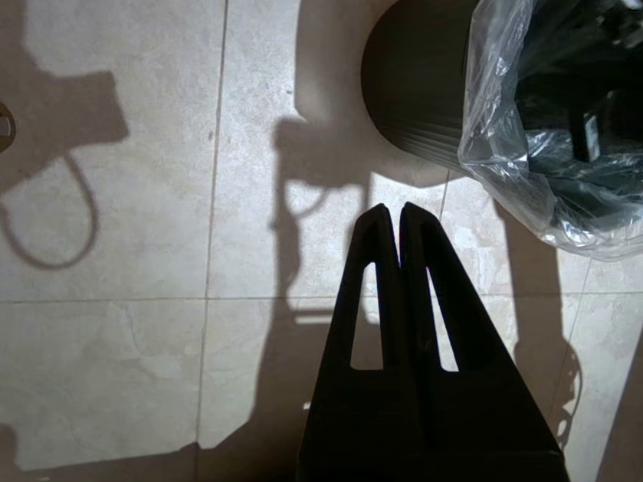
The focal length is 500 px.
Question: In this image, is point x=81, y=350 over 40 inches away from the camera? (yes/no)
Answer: No

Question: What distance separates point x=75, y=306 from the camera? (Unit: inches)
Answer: 22.4

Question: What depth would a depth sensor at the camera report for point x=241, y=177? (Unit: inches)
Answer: 23.0

